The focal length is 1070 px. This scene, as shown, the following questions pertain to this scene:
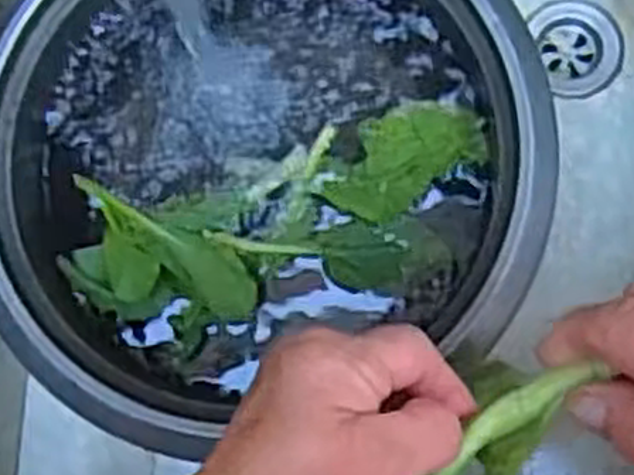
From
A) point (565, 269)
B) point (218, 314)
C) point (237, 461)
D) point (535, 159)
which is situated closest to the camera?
point (237, 461)

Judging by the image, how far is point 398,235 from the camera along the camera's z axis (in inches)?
23.38

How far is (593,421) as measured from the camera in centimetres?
37.3

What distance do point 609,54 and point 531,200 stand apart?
0.21 metres

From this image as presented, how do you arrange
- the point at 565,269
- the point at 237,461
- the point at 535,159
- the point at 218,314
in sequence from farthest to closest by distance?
the point at 565,269
the point at 218,314
the point at 535,159
the point at 237,461

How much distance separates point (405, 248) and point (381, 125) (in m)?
0.07

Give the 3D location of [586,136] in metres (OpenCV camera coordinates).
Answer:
(0.171, -0.065, 0.682)

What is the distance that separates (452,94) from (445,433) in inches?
10.72

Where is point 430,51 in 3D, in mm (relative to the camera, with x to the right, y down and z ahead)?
(64, -105, 597)

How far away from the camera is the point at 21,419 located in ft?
2.21

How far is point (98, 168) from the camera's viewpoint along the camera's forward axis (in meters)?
0.61

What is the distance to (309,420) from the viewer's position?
34.2cm

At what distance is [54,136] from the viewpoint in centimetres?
60.7

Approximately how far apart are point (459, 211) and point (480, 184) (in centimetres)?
1.9

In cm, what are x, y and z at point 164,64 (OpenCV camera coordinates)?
(-8.8, -10.0, 60.8)

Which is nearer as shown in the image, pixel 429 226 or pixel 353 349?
pixel 353 349

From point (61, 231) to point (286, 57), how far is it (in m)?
0.16

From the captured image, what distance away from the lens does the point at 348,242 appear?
1.938 ft

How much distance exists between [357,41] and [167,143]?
12.3 cm

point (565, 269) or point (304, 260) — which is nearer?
point (304, 260)

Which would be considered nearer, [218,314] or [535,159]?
[535,159]

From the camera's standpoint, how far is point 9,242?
55.1 centimetres

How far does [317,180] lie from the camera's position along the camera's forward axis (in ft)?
1.97
